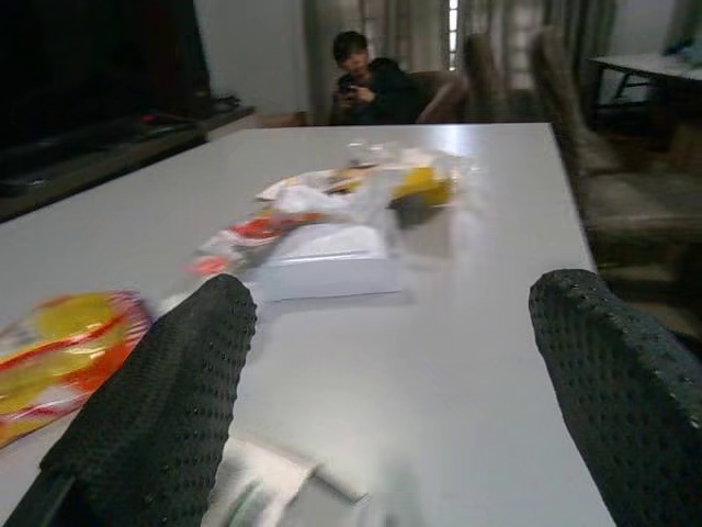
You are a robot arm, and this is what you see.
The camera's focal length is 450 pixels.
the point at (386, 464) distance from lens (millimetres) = 213
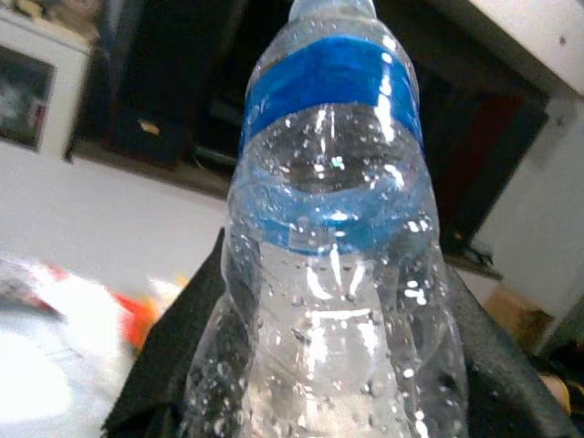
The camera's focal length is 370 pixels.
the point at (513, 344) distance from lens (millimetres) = 68
